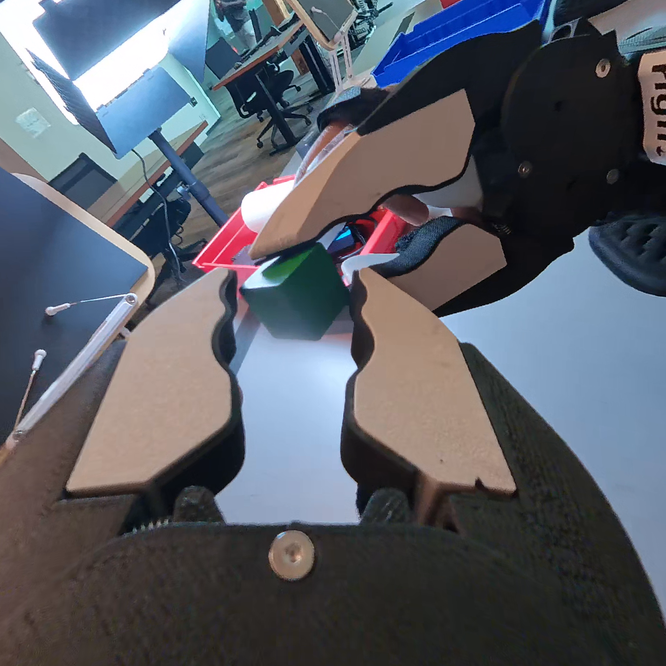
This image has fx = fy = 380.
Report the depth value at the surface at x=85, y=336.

0.437 m

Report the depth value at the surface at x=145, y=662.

0.043 m

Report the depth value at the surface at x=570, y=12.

0.678 m

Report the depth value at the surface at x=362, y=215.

0.130 m

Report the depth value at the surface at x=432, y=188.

0.136 m

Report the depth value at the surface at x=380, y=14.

4.505 m

